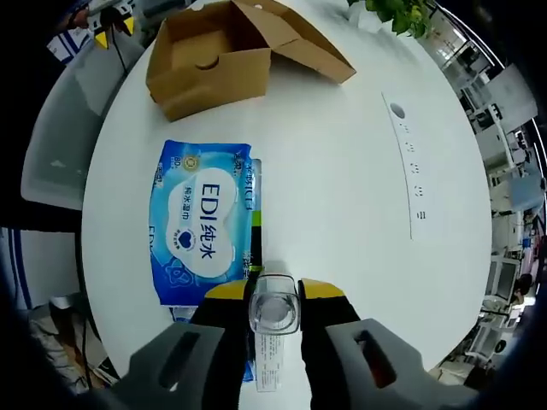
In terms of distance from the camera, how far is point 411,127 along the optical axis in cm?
26.8

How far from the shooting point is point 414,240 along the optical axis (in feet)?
0.743

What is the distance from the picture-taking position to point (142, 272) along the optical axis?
0.602ft

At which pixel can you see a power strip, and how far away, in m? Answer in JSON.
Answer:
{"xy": [410, 172], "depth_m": 0.247}

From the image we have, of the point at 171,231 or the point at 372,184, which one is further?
the point at 372,184

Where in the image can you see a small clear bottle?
[273, 312]

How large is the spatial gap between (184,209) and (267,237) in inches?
3.88

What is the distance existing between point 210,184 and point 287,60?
281mm

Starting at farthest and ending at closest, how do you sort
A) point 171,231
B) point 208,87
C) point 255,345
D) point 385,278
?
point 385,278
point 208,87
point 171,231
point 255,345

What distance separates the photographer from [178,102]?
0.188 metres

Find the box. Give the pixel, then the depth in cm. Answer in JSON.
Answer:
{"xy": [214, 55], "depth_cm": 14.7}

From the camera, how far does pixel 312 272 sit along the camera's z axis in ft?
0.676

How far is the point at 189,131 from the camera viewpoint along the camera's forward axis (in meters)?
0.222

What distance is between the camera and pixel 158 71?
0.442 feet

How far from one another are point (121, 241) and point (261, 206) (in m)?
0.213

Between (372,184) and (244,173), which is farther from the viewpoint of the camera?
(372,184)

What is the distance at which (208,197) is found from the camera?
0.172m

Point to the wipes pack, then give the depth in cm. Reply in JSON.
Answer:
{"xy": [202, 235], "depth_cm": 16.5}

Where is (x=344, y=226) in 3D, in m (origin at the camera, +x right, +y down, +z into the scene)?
(0.090, 0.032, 0.219)

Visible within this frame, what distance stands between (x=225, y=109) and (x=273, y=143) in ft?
0.300

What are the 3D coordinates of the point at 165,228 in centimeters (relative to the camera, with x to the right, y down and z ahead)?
(-11.3, 2.8, 16.2)
